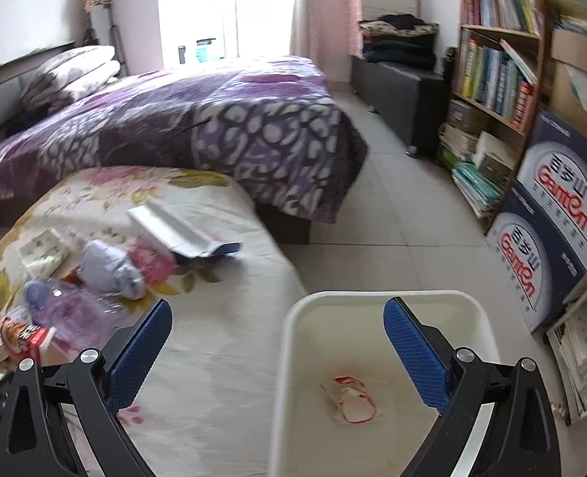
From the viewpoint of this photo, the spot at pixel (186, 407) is 0.17 meters away.
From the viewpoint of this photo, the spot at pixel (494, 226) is 0.65 meters away.
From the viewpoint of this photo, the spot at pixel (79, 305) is 0.18 meters away.
